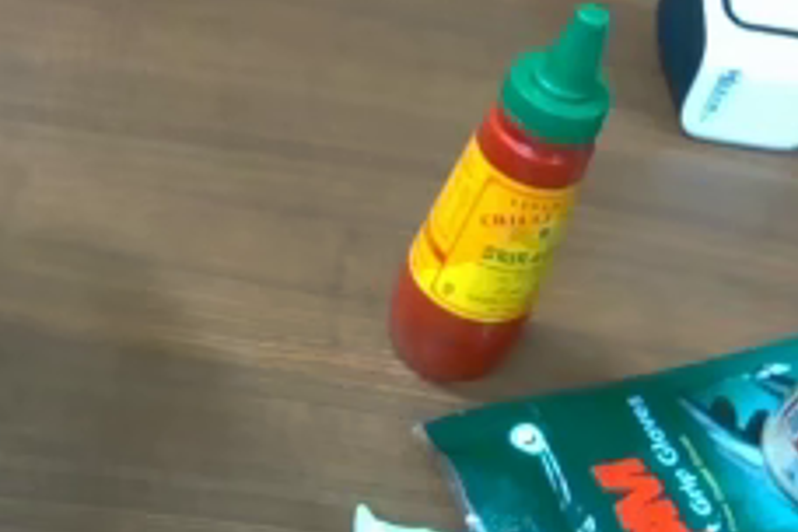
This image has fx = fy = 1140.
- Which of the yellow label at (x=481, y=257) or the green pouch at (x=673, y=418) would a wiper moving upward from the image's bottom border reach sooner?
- the green pouch
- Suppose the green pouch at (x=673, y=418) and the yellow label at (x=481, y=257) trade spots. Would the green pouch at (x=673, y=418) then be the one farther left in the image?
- yes
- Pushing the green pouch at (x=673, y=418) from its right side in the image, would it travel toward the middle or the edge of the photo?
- the middle
